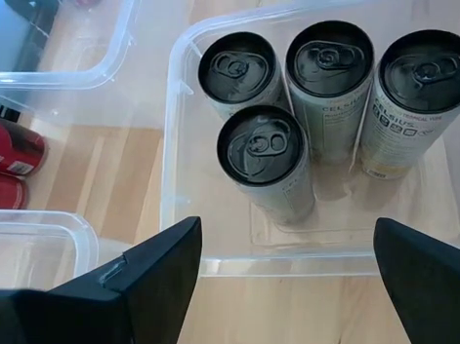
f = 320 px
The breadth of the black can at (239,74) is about five centimetres.
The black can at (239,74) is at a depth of twenty-two centimetres.
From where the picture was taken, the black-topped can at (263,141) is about twenty centimetres away.
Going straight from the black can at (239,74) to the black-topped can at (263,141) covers five centimetres.
